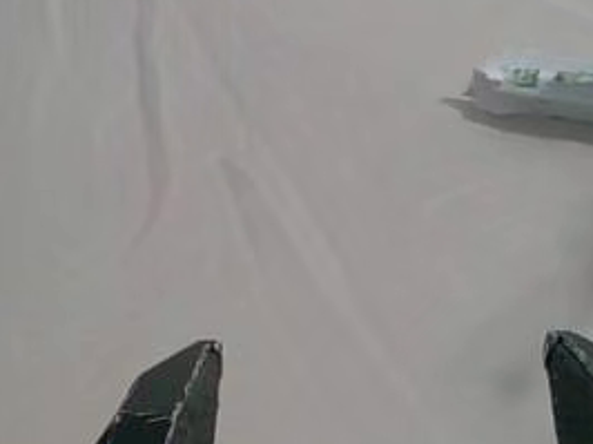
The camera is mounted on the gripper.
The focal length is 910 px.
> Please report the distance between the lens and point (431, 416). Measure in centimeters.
Approximately 27.4 centimeters.
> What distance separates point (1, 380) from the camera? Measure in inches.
Approximately 11.2 inches.
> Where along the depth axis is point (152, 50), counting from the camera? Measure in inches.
Approximately 16.7 inches.
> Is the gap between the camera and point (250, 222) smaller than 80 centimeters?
Yes.
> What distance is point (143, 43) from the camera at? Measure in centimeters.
Approximately 42.8 centimeters.
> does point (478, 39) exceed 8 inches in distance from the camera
Yes.
